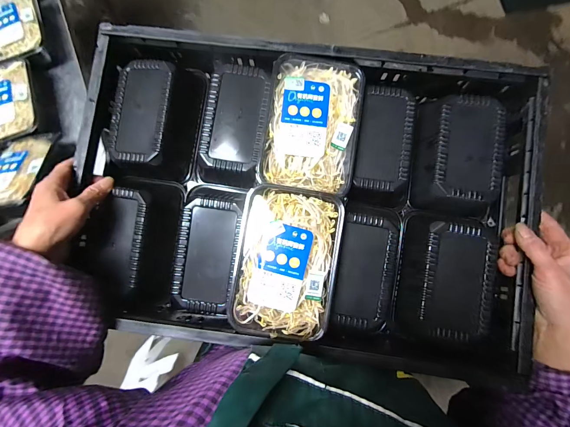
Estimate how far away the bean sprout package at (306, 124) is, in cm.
39.5
